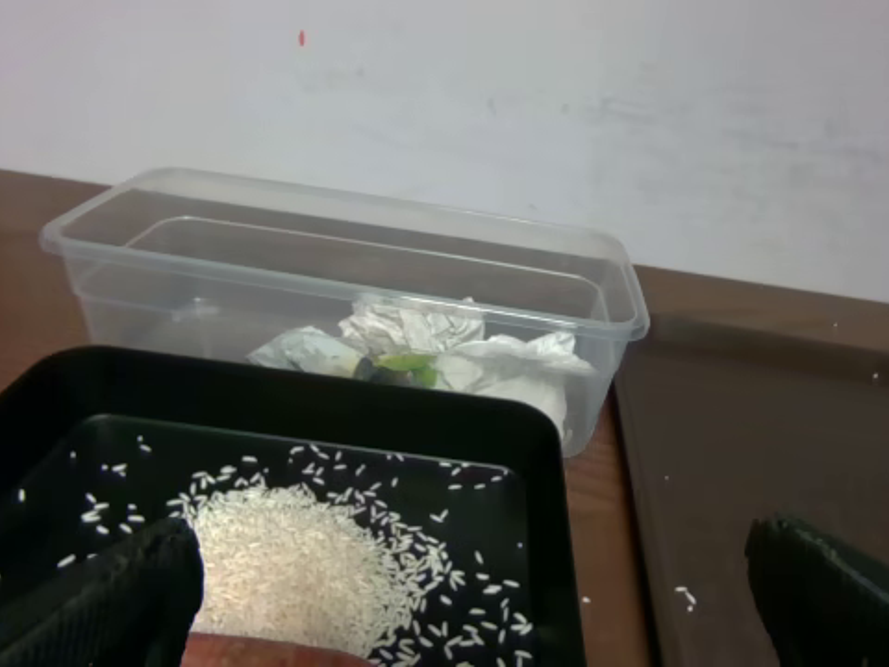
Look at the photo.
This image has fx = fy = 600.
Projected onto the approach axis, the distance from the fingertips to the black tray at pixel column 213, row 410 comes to 21 cm.
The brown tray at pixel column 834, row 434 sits 40 cm from the gripper's fingertips.
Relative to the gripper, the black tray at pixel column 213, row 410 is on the left.
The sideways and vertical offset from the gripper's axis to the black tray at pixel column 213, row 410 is 14 cm left and 11 cm down.
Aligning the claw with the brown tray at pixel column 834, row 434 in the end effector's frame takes 25 cm right and 17 cm down.
